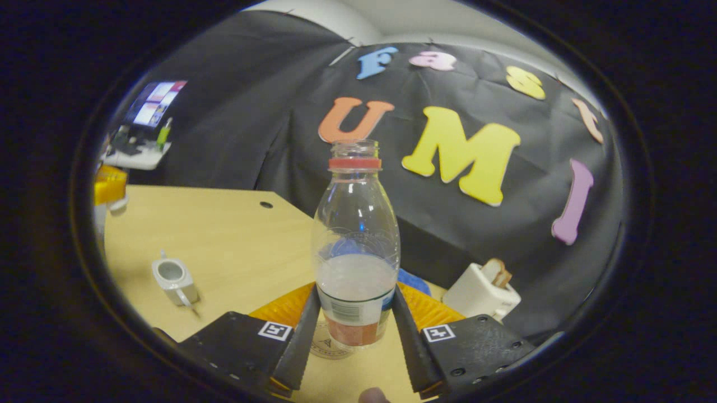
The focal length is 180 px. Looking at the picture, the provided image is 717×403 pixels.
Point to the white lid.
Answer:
(117, 205)

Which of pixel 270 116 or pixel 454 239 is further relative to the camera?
pixel 270 116

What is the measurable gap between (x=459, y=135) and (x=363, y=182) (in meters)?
0.62

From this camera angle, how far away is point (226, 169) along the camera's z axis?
0.79 m

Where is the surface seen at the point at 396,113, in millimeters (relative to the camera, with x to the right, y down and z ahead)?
(151, -440, 657)

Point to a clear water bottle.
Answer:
(357,224)

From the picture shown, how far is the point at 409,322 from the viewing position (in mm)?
74

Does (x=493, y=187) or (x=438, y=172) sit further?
(x=438, y=172)

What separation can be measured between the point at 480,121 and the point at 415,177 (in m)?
0.37

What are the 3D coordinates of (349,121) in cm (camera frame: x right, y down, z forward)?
(-5.0, -45.1, 76.4)

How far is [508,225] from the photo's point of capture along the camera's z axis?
411 mm

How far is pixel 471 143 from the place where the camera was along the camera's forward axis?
503mm

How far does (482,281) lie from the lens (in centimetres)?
30.9

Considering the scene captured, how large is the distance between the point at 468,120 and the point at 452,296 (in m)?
0.68

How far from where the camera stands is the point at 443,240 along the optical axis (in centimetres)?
51.6

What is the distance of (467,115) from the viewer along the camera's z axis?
514 mm

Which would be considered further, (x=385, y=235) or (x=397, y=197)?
(x=397, y=197)

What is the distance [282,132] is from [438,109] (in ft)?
2.87

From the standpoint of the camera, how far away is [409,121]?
2.049ft

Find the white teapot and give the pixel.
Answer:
[173, 277]

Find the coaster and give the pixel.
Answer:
(324, 342)
